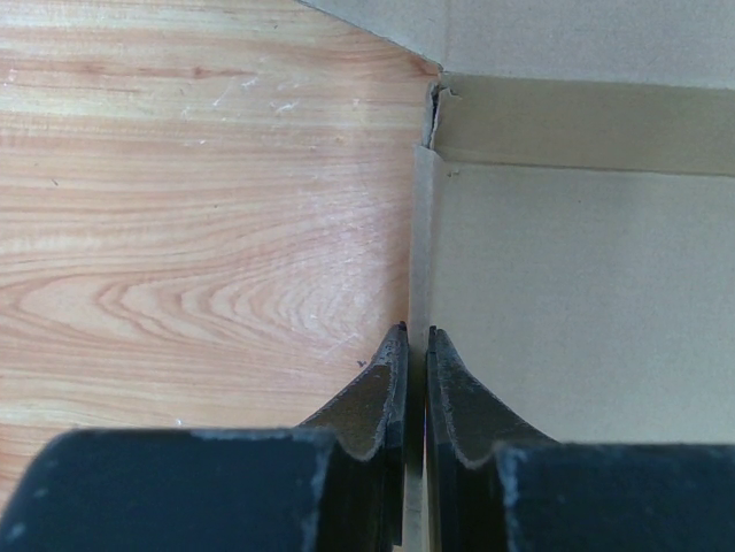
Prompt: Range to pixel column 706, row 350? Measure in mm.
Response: 170

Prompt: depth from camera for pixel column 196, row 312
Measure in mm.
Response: 195

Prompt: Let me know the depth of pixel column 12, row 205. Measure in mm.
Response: 196

